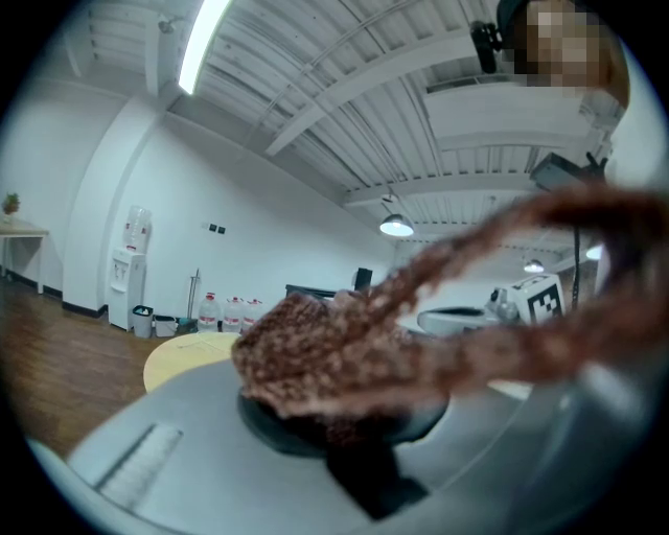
**Give me the direct distance from the surface at <266, 270> to the surface at <235, 188>.**
approx. 109 cm

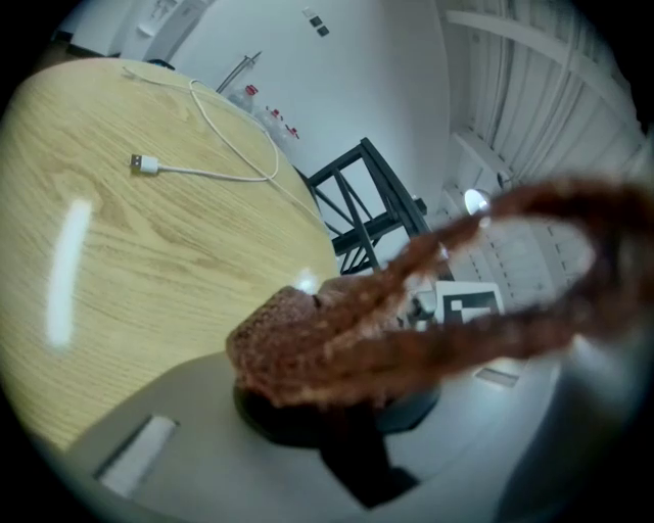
**Give me the direct distance from the surface at <215, 130> to the surface at <337, 143>.**
approx. 181 cm

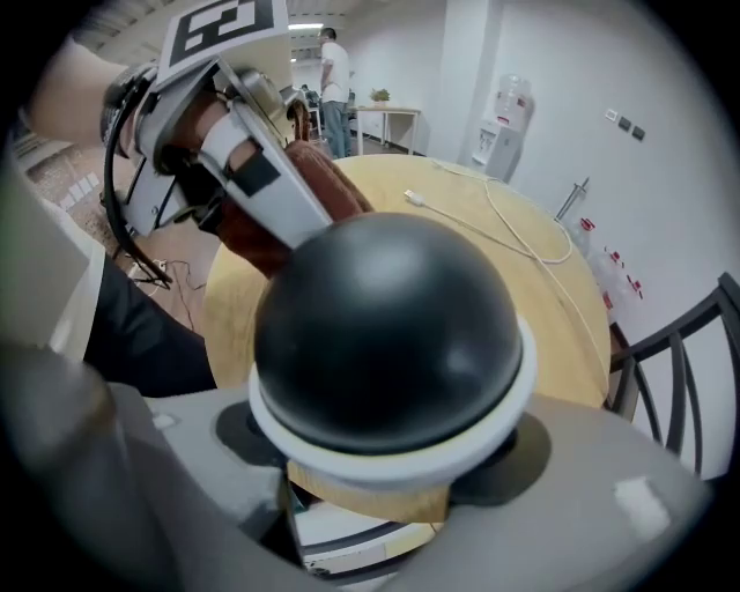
**Give me the direct distance from the surface at <429, 421> to the cloth at <319, 190>.**
approx. 12 cm

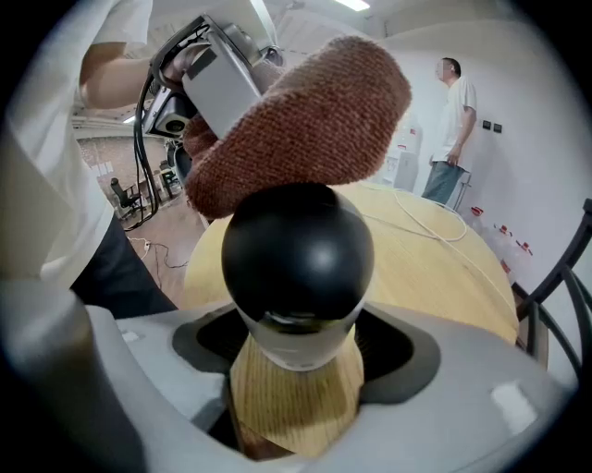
**Give me the direct distance from the surface at <390, 274> to the surface at <378, 247>.**
approx. 5 cm

